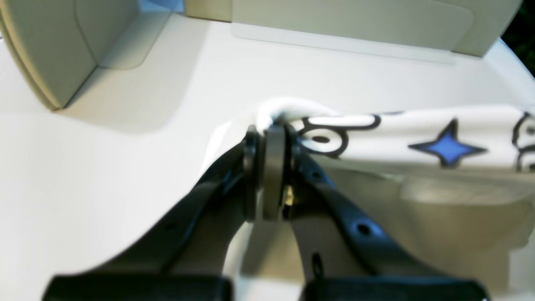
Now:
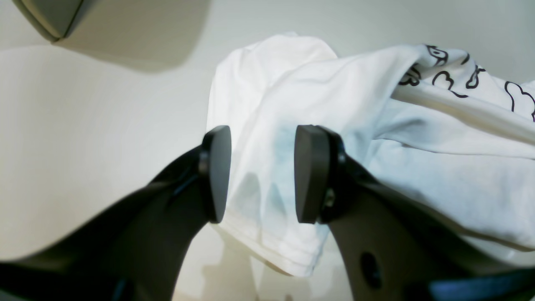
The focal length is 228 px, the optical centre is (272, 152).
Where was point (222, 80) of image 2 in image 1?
[196, 140]
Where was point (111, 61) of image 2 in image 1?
[103, 125]
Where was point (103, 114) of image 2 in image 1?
[88, 166]
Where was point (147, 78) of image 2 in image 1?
[132, 138]
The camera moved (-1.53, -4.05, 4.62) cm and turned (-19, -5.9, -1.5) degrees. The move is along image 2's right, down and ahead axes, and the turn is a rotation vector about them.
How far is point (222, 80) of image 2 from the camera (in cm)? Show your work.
Match in image 1: (196, 140)
Lens distortion: small
With the camera's turn undone = (196, 140) rotated by (19, 5.9, 1.5) degrees = (218, 60)
Shift in y = 60 - 80 = -20 px
Pixels from centre = 60 - 152 = -92 px
Depth = (focal length * move down - pixels from centre * move ahead) / shift = (228 * (-4.05) - (-92) * 4.62) / (-20) = (-923.4 - (-425.04)) / (-20) = -498.36 / (-20) = 24.9 cm
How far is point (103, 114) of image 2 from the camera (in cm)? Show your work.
Match in image 1: (88, 166)
Lens distortion: small
With the camera's turn undone = (88, 166) rotated by (19, 5.9, 1.5) degrees = (119, 86)
Shift in y = 86 - 114 = -28 px
Pixels from centre = 86 - 152 = -66 px
Depth = (focal length * move down - pixels from centre * move ahead) / shift = (228 * (-4.05) - (-66) * 4.62) / (-28) = (-923.4 - (-304.92)) / (-28) = -618.48 / (-28) = 22.1 cm
